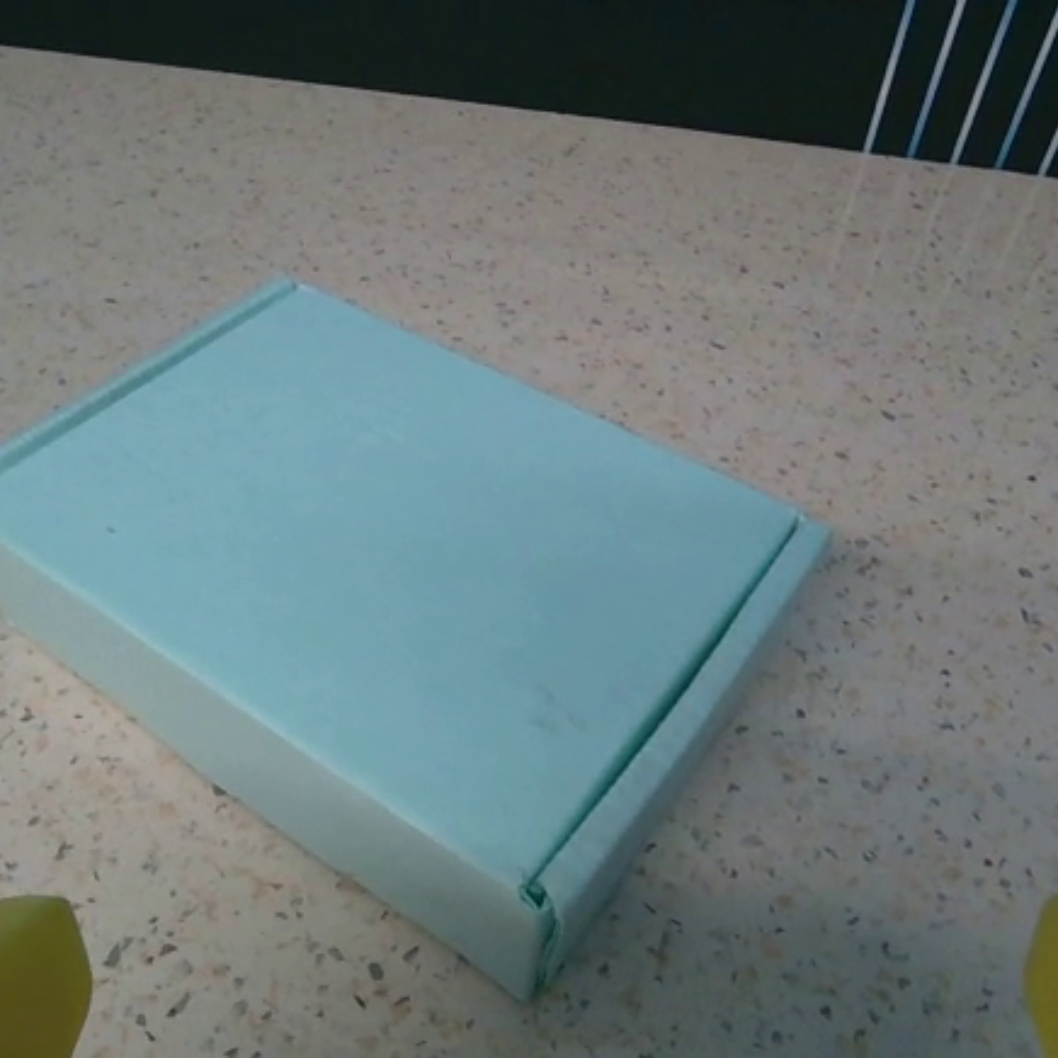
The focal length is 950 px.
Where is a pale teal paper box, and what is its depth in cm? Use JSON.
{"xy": [379, 571], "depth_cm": 18.0}
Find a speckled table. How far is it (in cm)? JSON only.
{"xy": [1047, 413], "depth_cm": 29.1}
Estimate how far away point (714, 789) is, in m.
0.201
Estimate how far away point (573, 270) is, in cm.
33.3
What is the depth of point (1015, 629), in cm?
23.4
